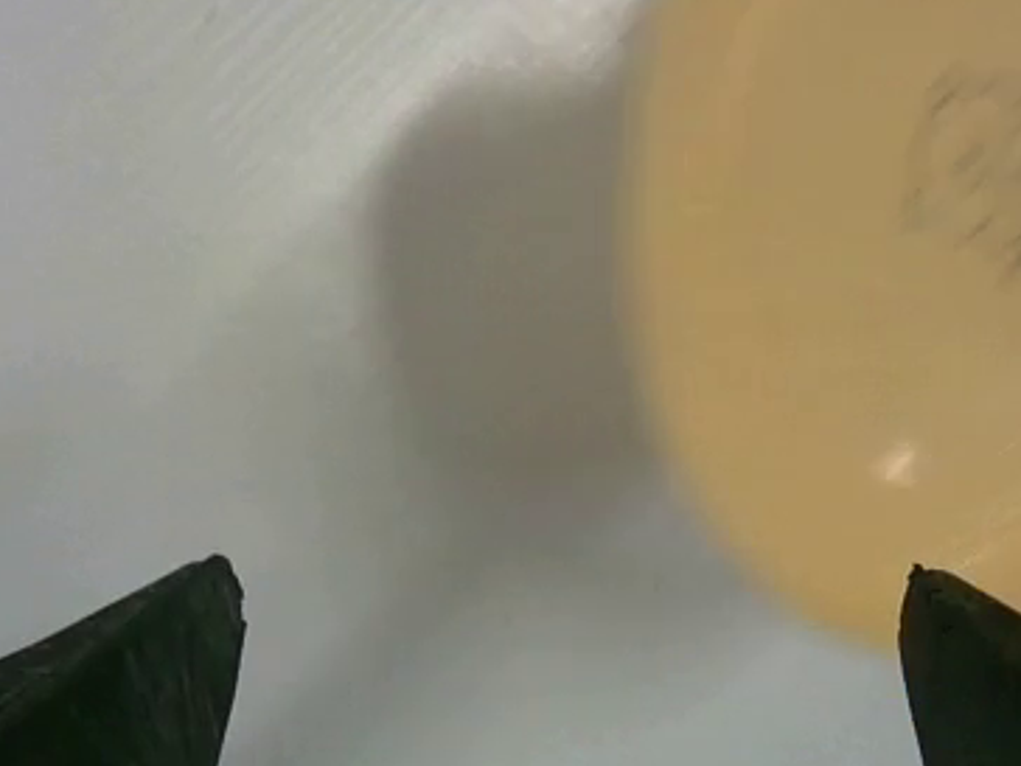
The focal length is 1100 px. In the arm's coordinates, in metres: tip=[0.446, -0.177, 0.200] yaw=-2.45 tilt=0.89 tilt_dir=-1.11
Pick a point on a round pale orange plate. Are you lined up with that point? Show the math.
Round pale orange plate: pixel (999, 147)
Where the gripper would land, going straight down: (433, 514)
Error right in the image ≈ 0.104 m
Error up in the image ≈ 0.082 m
Image right, in the arm's axes = (cos(yaw), sin(yaw)) = (cos(-2.45), sin(-2.45)) = (-0.770, -0.638)
Image up, in the arm's axes = (-sin(yaw), cos(yaw)) = (0.638, -0.770)
Move = error right × image right + error up × image up = 0.104 × (-0.770, -0.638) + 0.082 × (0.638, -0.770) = (-0.028, -0.129) m
Target = tip + move = (0.446, -0.177) + (-0.028, -0.129) = (0.418, -0.306) m
Length of the move = √((-0.028)² + (-0.129)²) = 0.132 m
Lined up (within 0.02 m)? 0.132 ≥ 0.02, so no
